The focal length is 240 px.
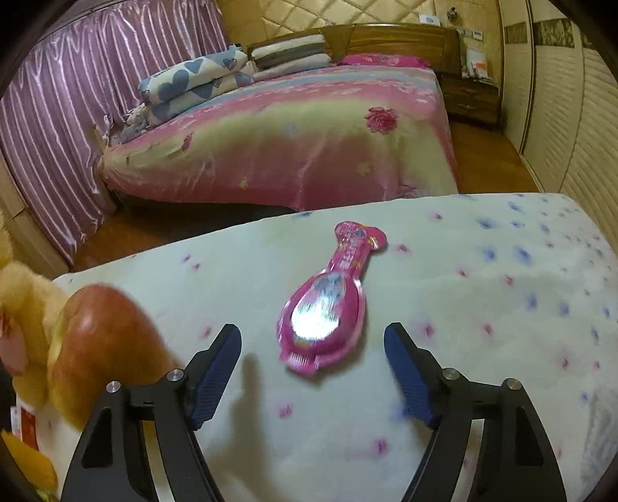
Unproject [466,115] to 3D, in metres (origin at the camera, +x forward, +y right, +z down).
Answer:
(1.534, 1.394, -1.366)

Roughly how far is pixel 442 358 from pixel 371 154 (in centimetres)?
32.9

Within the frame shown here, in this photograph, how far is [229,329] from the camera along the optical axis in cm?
10.2

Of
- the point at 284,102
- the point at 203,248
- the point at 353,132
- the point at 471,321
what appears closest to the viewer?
the point at 471,321

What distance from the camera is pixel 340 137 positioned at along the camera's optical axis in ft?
1.149

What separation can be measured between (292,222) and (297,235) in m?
0.014

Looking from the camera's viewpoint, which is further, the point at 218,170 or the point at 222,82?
the point at 222,82

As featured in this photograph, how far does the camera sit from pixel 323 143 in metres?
0.368

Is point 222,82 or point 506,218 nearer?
point 506,218

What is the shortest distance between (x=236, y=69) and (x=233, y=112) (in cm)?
108.2

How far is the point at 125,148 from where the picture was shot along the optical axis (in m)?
0.765

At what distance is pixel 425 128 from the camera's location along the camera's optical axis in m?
0.301

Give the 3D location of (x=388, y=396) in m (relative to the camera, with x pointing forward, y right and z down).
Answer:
(0.086, 0.031, 0.053)

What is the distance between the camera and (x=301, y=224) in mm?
156

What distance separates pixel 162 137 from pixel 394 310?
83.1cm

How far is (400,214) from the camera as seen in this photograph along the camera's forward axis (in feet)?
0.487

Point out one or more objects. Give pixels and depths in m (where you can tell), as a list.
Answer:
- white flowered bedspread (483, 309): 0.098 m
- pink spoon-shaped wrapper (328, 305)
- pink bed (294, 139): 0.390 m
- yellow plush toy (27, 321)
- red-yellow apple (101, 348)

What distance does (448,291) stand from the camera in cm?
10.9
